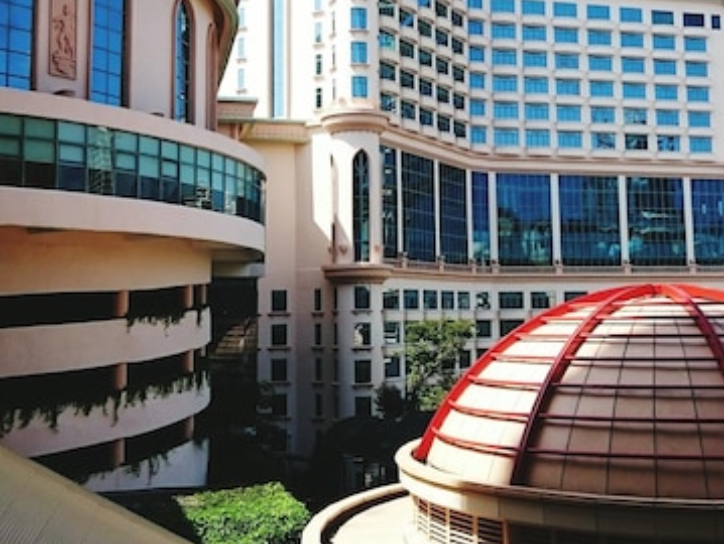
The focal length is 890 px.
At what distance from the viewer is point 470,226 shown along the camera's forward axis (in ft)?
224

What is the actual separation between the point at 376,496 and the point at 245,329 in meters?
32.2

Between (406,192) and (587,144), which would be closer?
(406,192)

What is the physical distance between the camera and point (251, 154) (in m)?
35.2

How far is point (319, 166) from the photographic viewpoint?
2177 inches

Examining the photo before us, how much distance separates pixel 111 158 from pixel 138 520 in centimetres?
1202

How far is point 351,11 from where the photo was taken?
55579 millimetres

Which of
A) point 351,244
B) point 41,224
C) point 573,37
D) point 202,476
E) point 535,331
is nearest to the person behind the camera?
point 535,331

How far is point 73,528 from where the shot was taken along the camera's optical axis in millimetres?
15585

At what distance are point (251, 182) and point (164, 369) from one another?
799cm

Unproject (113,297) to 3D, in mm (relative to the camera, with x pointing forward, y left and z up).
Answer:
(31582, 8658, -844)

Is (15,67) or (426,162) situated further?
(426,162)

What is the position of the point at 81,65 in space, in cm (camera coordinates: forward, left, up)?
(2960, 934, 692)

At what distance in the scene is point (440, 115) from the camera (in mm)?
65194

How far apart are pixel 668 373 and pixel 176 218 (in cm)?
1808

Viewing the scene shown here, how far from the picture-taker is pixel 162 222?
28917 mm

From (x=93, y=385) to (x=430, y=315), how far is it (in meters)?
33.2

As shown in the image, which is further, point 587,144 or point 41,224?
point 587,144

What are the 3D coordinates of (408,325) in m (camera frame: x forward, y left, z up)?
(57.90, -3.05, -3.43)

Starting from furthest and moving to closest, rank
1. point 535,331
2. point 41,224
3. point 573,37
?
point 573,37, point 41,224, point 535,331

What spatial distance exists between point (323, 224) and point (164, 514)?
30527 millimetres

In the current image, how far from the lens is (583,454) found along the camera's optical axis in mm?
15859

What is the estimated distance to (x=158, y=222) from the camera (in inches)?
1133
